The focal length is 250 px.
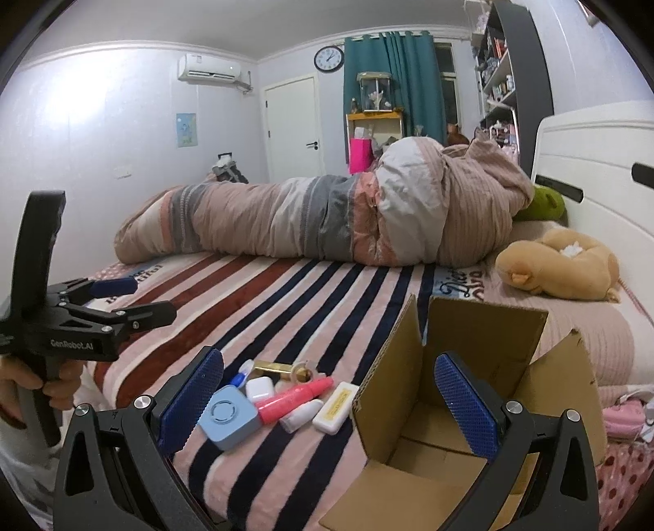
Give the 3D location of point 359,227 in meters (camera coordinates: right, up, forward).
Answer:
(0.089, 0.139, 0.668)

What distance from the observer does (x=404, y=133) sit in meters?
2.401

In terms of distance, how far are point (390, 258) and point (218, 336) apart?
477mm

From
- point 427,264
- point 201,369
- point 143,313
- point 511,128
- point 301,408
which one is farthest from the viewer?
point 511,128

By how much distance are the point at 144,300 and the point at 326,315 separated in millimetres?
548

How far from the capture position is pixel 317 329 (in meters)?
0.483

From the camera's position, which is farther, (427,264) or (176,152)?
(176,152)

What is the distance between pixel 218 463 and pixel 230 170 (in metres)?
2.685

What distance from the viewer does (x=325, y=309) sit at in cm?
54.6

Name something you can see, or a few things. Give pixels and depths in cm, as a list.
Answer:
- open cardboard box [426, 425]: 27.1 cm
- white rectangular case [334, 412]: 29.8 cm
- small white bottle [302, 414]: 29.7 cm
- white earbud case [259, 388]: 34.2 cm

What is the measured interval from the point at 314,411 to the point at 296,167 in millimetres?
3433

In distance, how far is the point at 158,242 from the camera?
82.0 cm

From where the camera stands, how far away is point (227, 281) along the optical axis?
0.683 m

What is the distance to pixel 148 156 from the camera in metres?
1.794

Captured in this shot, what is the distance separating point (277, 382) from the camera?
1.220ft

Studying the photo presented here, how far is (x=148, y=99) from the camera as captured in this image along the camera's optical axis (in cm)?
154.8

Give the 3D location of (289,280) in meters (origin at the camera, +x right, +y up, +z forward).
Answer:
(-0.101, -0.002, 0.682)

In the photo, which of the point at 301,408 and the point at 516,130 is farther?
the point at 516,130
